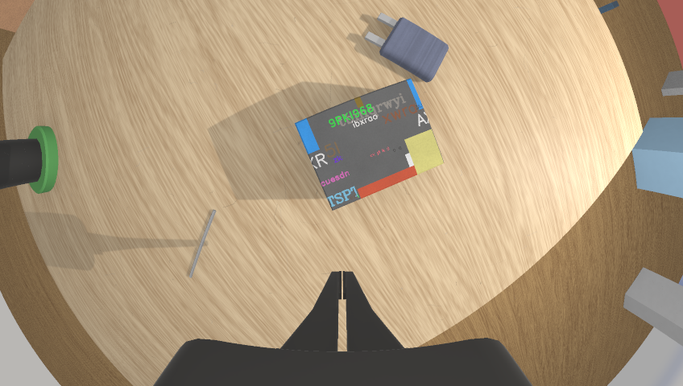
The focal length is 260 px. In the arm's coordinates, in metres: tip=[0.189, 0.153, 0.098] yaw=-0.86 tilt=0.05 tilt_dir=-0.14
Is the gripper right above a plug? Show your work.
Plug: at (411, 47)
Going straight down, the gripper lands at: (339, 238)
Offset right in the picture ≈ 0.055 m
Offset up in the picture ≈ 0.151 m
Picture right, in the arm's axes = (cos(yaw), sin(yaw)) = (cos(-0.86), sin(-0.86)) = (0.652, -0.758)
Picture up, in the arm's axes = (-sin(yaw), cos(yaw)) = (0.758, 0.652)
Move = offset right · picture right + offset up · picture up = 0.055 · (0.652, -0.758) + 0.151 · (0.758, 0.652) = (0.150, 0.057) m
Target = tip + move = (0.189, 0.153) + (0.150, 0.057) = (0.339, 0.210) m
Length of the move = √(0.150² + 0.057²) = 0.160 m
Lined up (within 0.02 m)? 0.160 ≥ 0.02, so no
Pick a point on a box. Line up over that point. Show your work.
Box: at (370, 143)
Going straight down, the gripper lands at: (339, 238)
Offset right in the picture ≈ 0.017 m
Offset up in the picture ≈ 0.074 m
Picture right, in the arm's axes = (cos(yaw), sin(yaw)) = (cos(-0.86), sin(-0.86)) = (0.652, -0.758)
Picture up, in the arm's axes = (-sin(yaw), cos(yaw)) = (0.758, 0.652)
Move = offset right · picture right + offset up · picture up = 0.017 · (0.652, -0.758) + 0.074 · (0.758, 0.652) = (0.067, 0.035) m
Target = tip + move = (0.189, 0.153) + (0.067, 0.035) = (0.256, 0.188) m
Length of the move = √(0.067² + 0.035²) = 0.076 m
Lined up before moving (within 0.02 m)? 0.076 ≥ 0.02, so no
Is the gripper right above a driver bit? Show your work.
Driver bit: at (202, 242)
Going straight down, the gripper lands at: (339, 238)
Offset right in the picture ≈ -0.120 m
Offset up in the picture ≈ -0.006 m
Picture right, in the arm's axes = (cos(yaw), sin(yaw)) = (cos(-0.86), sin(-0.86)) = (0.652, -0.758)
Picture up, in the arm's axes = (-sin(yaw), cos(yaw)) = (0.758, 0.652)
Move = offset right · picture right + offset up · picture up = -0.120 · (0.652, -0.758) + (-0.006) · (0.758, 0.652) = (-0.083, 0.087) m
Target = tip + move = (0.189, 0.153) + (-0.083, 0.087) = (0.106, 0.240) m
Length of the move = √((-0.083)² + 0.087²) = 0.120 m
Lined up (within 0.02 m)? 0.120 ≥ 0.02, so no
